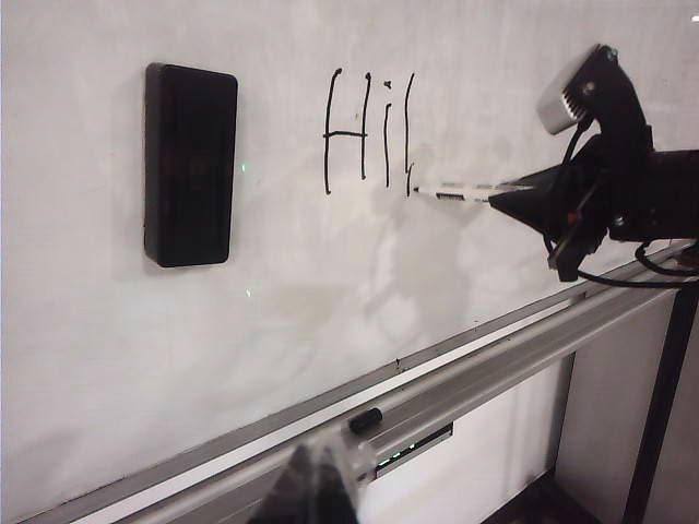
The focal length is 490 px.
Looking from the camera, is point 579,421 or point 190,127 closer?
point 190,127

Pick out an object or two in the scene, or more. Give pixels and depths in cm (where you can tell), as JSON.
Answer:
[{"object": "tray", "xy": [514, 355], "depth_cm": 63.0}, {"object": "black rectangular eraser", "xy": [190, 164], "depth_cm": 31.5}, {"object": "whiteboard", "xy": [327, 296], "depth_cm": 45.2}, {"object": "slim white-barrelled marker", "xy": [463, 194]}]

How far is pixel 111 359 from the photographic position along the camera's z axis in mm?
346

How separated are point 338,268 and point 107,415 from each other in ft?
0.70

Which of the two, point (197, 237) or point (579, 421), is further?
point (579, 421)

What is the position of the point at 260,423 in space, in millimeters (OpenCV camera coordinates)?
(-89, 144, 448)

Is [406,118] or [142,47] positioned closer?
[142,47]

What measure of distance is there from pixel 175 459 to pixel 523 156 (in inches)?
18.48

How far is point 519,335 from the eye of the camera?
672 millimetres

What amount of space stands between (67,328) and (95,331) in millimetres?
17

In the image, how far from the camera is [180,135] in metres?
0.31

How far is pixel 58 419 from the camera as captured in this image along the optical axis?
337mm

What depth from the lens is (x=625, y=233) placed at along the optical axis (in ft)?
1.09

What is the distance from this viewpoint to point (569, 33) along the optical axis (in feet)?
1.81

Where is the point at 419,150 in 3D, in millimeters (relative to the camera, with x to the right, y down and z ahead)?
(57, -106, 465)

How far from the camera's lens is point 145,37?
0.30m

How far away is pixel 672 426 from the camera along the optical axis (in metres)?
1.15

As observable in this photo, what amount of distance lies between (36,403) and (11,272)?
0.09m
